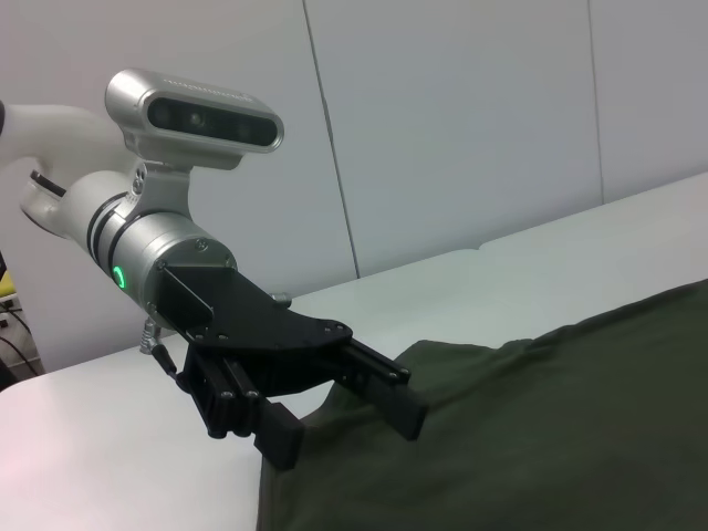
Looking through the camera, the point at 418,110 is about 86.4 cm away.
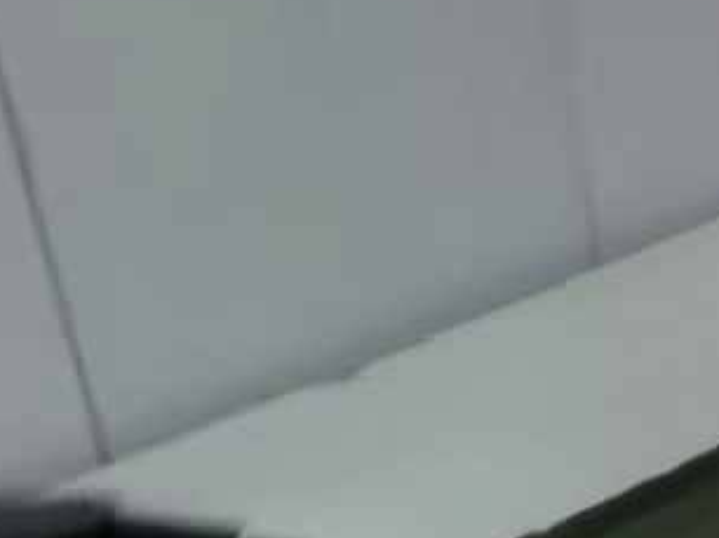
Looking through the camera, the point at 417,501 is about 70.3 cm away.
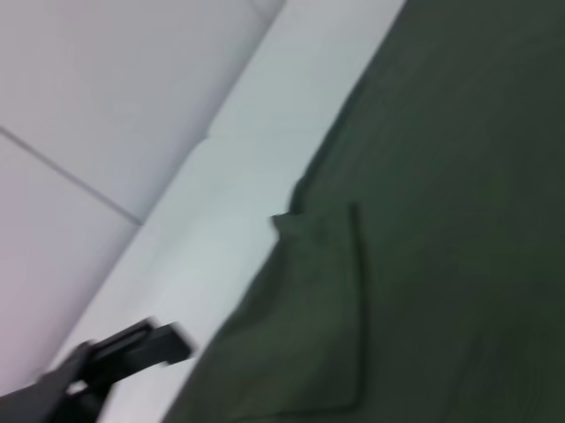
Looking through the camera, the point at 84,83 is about 73.5 cm away.
